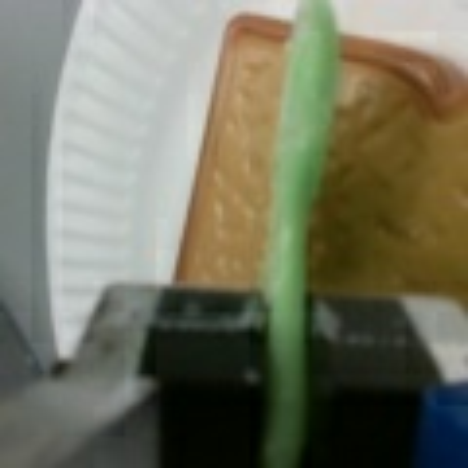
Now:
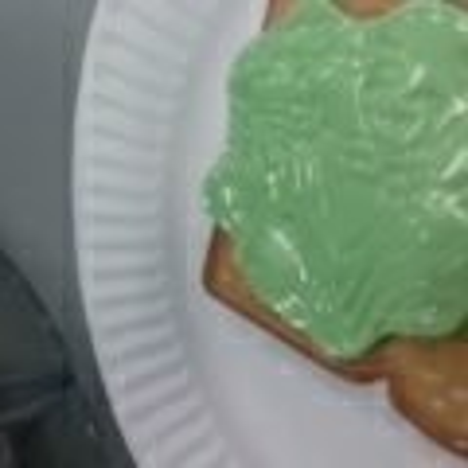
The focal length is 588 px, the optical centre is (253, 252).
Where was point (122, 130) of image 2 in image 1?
[91, 177]
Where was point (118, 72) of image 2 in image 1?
[86, 121]
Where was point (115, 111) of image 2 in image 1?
[84, 159]
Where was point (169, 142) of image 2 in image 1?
[137, 189]
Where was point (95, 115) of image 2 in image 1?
[65, 162]
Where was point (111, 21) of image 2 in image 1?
[78, 73]
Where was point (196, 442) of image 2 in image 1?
out of view
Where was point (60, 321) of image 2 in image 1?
[43, 359]
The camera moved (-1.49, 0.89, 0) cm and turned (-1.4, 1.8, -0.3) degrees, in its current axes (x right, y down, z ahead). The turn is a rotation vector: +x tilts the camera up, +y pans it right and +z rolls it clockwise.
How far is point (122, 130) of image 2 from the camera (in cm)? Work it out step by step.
Same point in image 1: (91, 177)
Lens distortion: small
Without the rotation = (91, 177) rotated by (1.4, -1.8, 0.3) degrees = (71, 161)
Disparity in x = 71 - 122 = -51 px
Pixels from centre = 71 - 253 = -182 px
Depth = (focal length × move right - pixels from centre × move ahead) / disparity = (588 × (-1.49) - (-182) × 0) / (-51) = (-876.12 - 0) / (-51) = -876.12 / (-51) = 17.2 cm
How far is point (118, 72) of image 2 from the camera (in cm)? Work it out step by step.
Same point in image 1: (86, 121)
Lens distortion: small
Without the rotation = (86, 121) rotated by (1.4, -1.8, 0.3) degrees = (66, 104)
Disparity in x = 66 - 118 = -52 px
Pixels from centre = 66 - 253 = -187 px
Depth = (focal length × move right - pixels from centre × move ahead) / disparity = (588 × (-1.49) - (-187) × 0) / (-52) = (-876.12 - 0) / (-52) = -876.12 / (-52) = 16.8 cm
